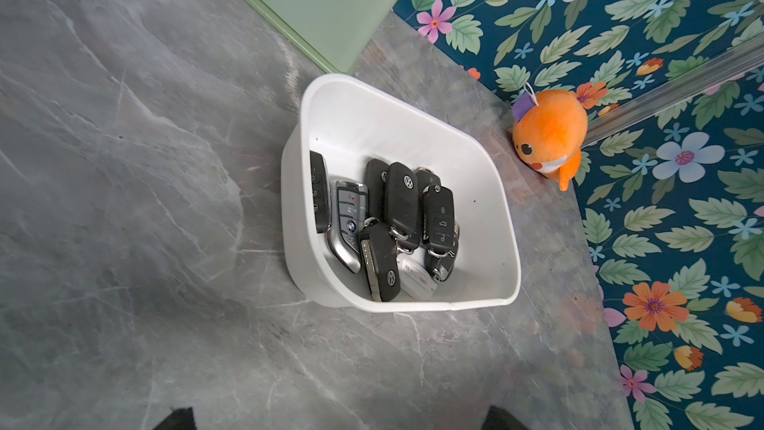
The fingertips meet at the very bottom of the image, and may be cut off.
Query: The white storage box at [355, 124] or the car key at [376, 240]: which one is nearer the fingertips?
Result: the car key
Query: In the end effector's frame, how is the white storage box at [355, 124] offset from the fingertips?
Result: right by 0.8 cm, up by 6.3 cm and forward by 22.2 cm
